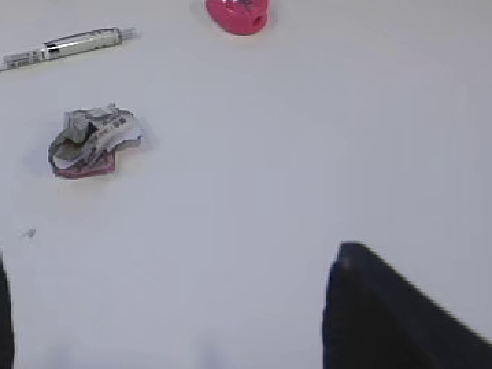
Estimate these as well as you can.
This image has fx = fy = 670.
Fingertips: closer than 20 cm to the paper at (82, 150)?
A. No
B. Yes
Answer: A. No
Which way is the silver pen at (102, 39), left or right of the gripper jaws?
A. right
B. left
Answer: B. left
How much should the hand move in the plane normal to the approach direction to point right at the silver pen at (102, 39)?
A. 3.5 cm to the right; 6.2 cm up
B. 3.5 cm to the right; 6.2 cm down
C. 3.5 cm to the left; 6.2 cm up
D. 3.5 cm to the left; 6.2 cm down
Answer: D. 3.5 cm to the left; 6.2 cm down
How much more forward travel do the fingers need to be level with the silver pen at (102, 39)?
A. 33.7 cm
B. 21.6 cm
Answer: A. 33.7 cm
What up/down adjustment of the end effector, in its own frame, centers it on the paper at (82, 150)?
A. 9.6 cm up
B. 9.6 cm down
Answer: B. 9.6 cm down
